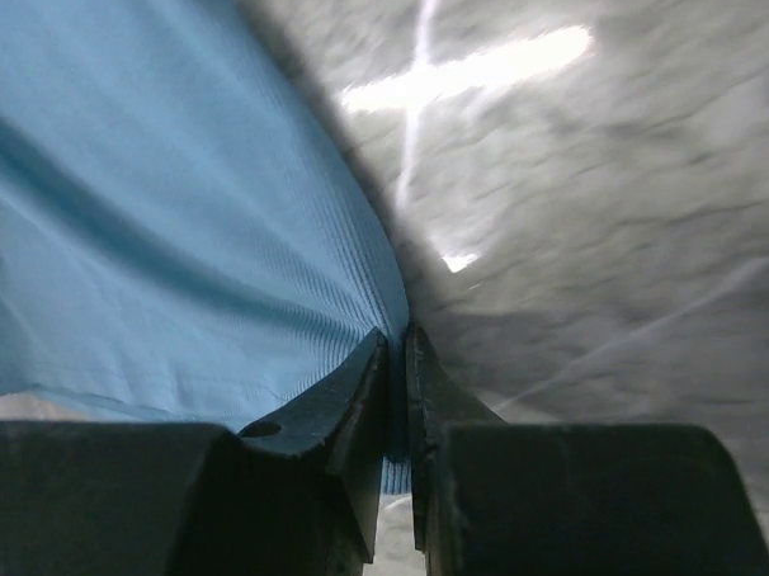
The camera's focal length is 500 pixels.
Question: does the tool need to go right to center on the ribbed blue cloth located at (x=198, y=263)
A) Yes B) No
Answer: B

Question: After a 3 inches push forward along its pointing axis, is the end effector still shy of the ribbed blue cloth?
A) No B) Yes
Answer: A

